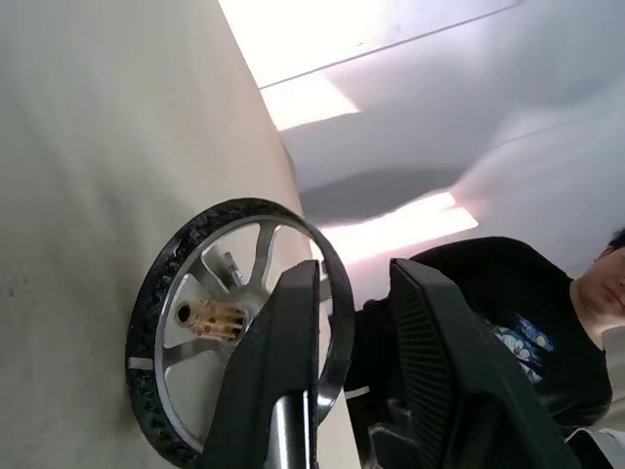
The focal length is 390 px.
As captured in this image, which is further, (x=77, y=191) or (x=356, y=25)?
(x=356, y=25)

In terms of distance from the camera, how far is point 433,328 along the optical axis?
2.73 inches

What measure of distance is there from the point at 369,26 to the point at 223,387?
0.813 metres

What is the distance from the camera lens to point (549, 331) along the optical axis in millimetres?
877

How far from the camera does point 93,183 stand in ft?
0.487

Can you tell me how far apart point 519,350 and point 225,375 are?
0.953 metres

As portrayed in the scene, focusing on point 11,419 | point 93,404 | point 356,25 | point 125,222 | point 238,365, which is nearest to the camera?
point 238,365

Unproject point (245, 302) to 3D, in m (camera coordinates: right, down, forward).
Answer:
(-0.023, 0.023, 0.134)

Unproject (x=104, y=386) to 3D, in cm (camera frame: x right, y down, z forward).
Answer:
(-6.5, 4.7, 11.8)

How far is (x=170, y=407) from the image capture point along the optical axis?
125mm

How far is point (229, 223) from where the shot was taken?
0.129m

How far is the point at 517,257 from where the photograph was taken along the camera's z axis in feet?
3.045

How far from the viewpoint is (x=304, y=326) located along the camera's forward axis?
0.224ft

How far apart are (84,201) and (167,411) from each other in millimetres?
80

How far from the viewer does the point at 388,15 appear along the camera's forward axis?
725 millimetres

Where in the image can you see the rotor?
(239, 327)

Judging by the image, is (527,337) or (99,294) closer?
(99,294)
